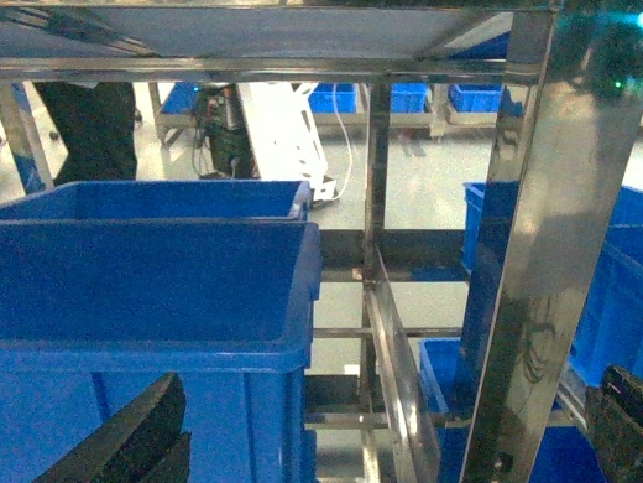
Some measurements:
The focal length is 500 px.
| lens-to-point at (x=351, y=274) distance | 1.018 m |
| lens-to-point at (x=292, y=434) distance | 0.366 m |
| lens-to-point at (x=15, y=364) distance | 0.316 m |
